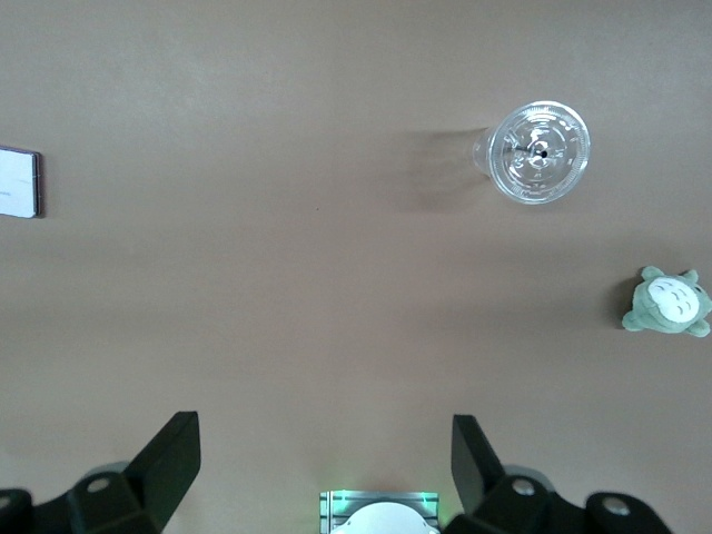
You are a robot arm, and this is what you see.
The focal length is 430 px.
Work out how far the phone @ column 20, row 183 is from the camera's viewpoint.
A: 0.548 metres B: 1.018 metres C: 0.295 metres
A
how far point column 89, row 235 from the phone @ column 20, row 183
A: 0.065 metres B: 0.099 metres C: 0.043 metres D: 0.152 metres
B
Tell me how far it is between point column 443, row 490 and point column 259, row 471.
A: 0.301 metres B: 0.188 metres C: 0.483 metres D: 0.773 metres
A
Depth of point column 443, row 490 from the viewer?
A: 0.703 metres B: 0.362 metres C: 1.367 metres D: 2.657 metres
A
How far does point column 156, row 330 lie from the point of view of this shot?
A: 0.624 metres B: 1.004 metres
A
Which has more distance from the camera: point column 259, row 471 or point column 89, row 235?
A: point column 259, row 471 B: point column 89, row 235
A
Check whether the distance from the camera to point column 191, row 35 exceeds 0.4 metres.
A: No B: Yes
B
